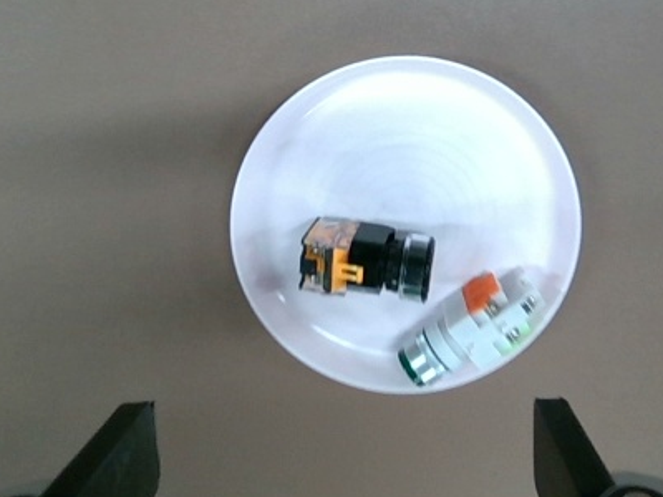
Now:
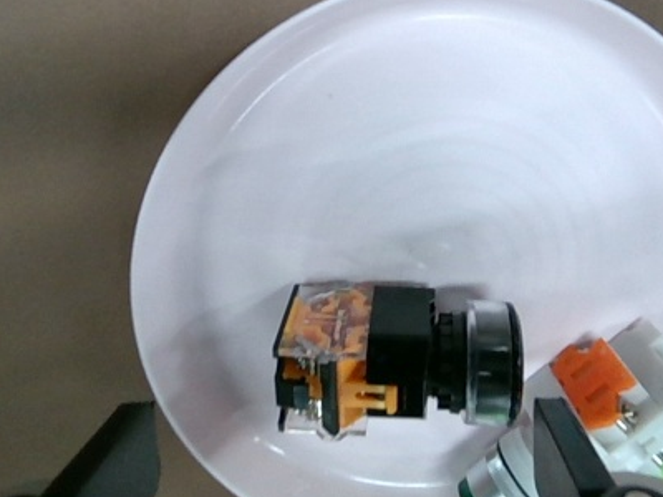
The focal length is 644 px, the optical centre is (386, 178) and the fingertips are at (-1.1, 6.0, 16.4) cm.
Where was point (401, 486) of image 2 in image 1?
[367, 351]
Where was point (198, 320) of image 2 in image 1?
[262, 232]
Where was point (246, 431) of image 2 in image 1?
[281, 302]
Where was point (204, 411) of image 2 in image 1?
[260, 284]
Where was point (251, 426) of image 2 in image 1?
[284, 299]
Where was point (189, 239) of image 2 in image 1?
[263, 185]
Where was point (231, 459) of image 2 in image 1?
[271, 314]
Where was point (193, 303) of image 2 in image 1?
[260, 222]
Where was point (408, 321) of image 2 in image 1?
[374, 236]
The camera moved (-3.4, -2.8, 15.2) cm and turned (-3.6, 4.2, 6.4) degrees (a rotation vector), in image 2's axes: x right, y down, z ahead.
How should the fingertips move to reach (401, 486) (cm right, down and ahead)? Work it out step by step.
Same point in image 1: (367, 351)
Lens distortion: small
Corrected for the turn = (367, 351) rotated by (3.6, -4.2, -6.4) degrees = (337, 313)
Parallax in y = 313 − 486 = -173 px
Pixels from centre = 313 − 178 = 135 px
Depth = (focal length × move down − pixels from centre × move ahead) ÷ parallax = (644 × (-2.8) − 135 × 15.2) ÷ (-173) = (-1803.2 − 2052) ÷ (-173) = -3855.2 ÷ (-173) = 22.3 cm
Right of the camera = (x − centre x) × depth ÷ focal length = (401 − 386) × 22.3 ÷ 644 = 0.5 cm
Down from the camera = (y − centre y) × depth ÷ focal length = (486 − 178) × 22.3 ÷ 644 = 10.7 cm
Offset = (right, down, depth) − fingertips = (0.5, 10.7, 22.3) − (-1.1, 6.0, 16.4) = (1.6, 4.7, 5.9) cm
Between the fingers? no
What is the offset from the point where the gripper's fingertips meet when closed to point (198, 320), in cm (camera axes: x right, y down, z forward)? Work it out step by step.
Same point in image 1: (262, 232)
Lens distortion: small
Corrected for the turn = (262, 232) rotated by (3.6, -4.2, -6.4) degrees = (218, 208)
Parallax in y = 208 − 320 = -112 px
Pixels from centre = 208 − 178 = 30 px
Depth = (focal length × move down − pixels from centre × move ahead) ÷ parallax = (644 × (-2.8) − 30 × 15.2) ÷ (-112) = (-1803.2 − 456) ÷ (-112) = -2259.2 ÷ (-112) = 20.2 cm
Right of the camera = (x − centre x) × depth ÷ focal length = (198 − 386) × 20.2 ÷ 644 = -5.9 cm
Down from the camera = (y − centre y) × depth ÷ focal length = (320 − 178) × 20.2 ÷ 644 = 4.5 cm
Offset = (right, down, depth) − fingertips = (-5.9, 4.5, 20.2) − (-1.1, 6.0, 16.4) = (-4.8, -1.5, 3.8) cm
Between the fingers? no
